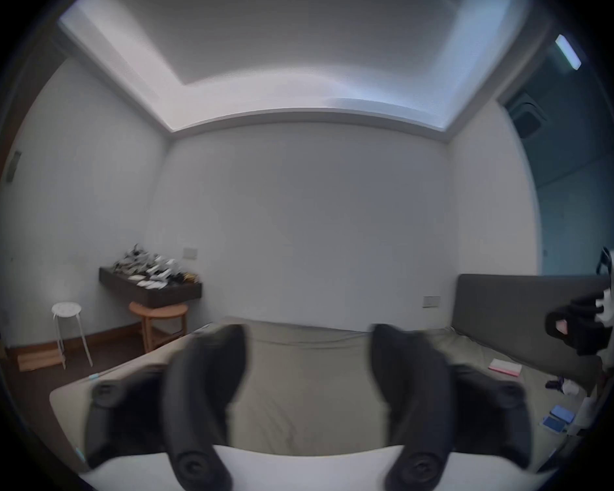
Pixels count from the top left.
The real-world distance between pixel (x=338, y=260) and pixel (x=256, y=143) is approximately 1.35 m.
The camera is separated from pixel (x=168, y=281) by 1.16 m.
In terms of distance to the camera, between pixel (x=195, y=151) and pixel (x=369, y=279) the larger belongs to pixel (x=195, y=151).
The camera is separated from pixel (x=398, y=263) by 1.38 m.
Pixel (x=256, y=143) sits 1.60 m from the camera.
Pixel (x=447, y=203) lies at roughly 1.38 m from the camera.
